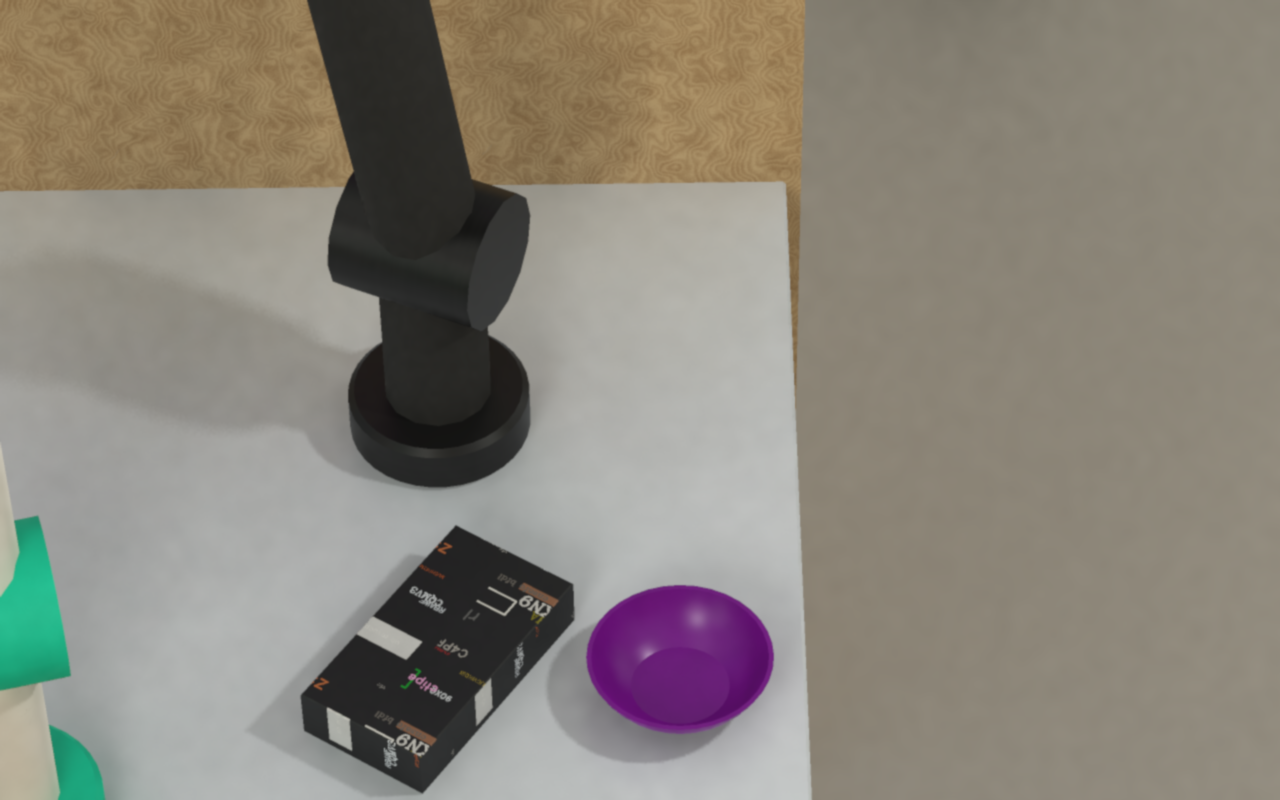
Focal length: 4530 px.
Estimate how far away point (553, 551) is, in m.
2.767
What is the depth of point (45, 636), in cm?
244.6
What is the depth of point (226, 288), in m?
2.923
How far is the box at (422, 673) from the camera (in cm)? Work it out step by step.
Physical size ≈ 16.3 cm
Edge pixels: (351, 755), (523, 559)
Size in the image = √((523 - 351)² + (755 - 559)²) = 261 px
Distance = focal length × physical size / size in the image = 4530 × 16.3 / 261 = 282.9 cm
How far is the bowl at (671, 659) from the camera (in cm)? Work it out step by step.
Physical size ≈ 11.0 cm
Edge pixels: (586, 659), (773, 659)
Size in the image = 773 - 586 = 187 px
Distance = focal length × physical size / size in the image = 4530 × 11.0 / 187 = 266.5 cm
